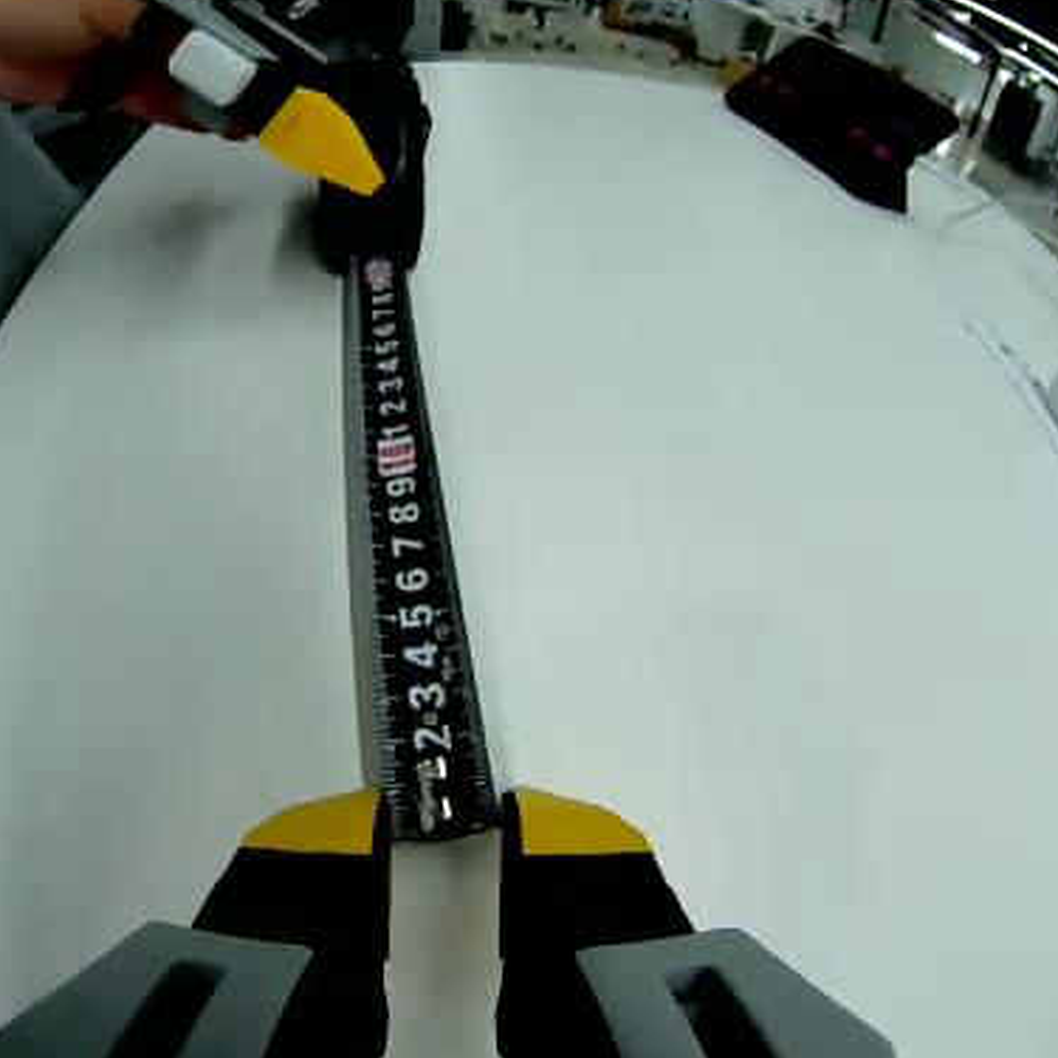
the tape measure depth value: 148mm
the tape measure width (real): 25mm
